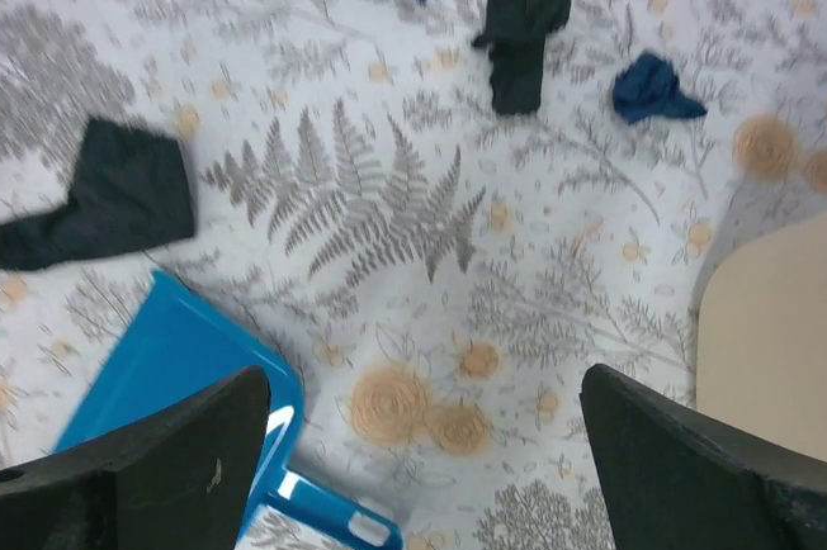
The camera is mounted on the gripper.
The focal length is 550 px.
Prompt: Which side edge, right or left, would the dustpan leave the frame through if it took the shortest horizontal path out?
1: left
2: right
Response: 1

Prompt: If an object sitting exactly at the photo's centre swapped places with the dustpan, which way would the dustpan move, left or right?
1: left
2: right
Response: 2

